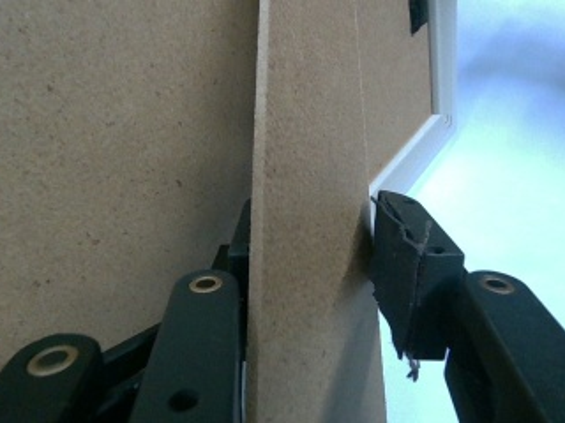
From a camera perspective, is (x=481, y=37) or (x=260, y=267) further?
(x=481, y=37)

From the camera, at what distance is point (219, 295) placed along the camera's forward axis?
69mm

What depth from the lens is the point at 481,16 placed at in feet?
1.103

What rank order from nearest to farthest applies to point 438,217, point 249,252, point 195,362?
point 195,362 → point 249,252 → point 438,217

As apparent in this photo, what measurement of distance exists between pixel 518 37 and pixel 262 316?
362 millimetres

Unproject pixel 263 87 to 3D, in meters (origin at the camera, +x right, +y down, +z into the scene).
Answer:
(-0.004, -0.027, 0.082)

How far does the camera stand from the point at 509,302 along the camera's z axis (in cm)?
6.4

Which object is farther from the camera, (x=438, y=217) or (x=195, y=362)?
(x=438, y=217)

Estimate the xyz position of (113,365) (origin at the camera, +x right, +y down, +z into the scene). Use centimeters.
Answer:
(-2.7, 2.5, 6.2)

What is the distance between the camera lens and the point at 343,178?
0.095 m

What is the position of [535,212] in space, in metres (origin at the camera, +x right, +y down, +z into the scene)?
(0.142, 0.000, 0.209)

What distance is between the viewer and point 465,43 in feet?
1.013

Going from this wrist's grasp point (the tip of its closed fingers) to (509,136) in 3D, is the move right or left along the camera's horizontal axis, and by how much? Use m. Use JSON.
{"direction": "right", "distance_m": 0.135}

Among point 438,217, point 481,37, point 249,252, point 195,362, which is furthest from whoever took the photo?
point 481,37

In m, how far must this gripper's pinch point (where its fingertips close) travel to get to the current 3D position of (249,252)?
0.039

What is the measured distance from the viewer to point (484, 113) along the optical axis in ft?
0.842

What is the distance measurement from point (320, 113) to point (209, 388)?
0.067 metres

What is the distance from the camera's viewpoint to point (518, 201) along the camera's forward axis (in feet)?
0.699

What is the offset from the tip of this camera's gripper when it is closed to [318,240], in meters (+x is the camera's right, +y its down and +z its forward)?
(-0.005, -0.001, -0.028)

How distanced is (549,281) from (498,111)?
0.421ft

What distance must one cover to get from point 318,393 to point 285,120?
0.058 m

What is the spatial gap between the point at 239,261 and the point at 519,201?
197 millimetres

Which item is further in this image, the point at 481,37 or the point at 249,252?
the point at 481,37

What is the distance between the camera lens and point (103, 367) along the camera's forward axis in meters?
0.060

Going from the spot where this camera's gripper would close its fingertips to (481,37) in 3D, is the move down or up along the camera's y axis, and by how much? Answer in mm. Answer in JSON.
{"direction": "up", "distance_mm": 153}

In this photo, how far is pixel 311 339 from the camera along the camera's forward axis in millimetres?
78

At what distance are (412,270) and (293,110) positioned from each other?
43mm
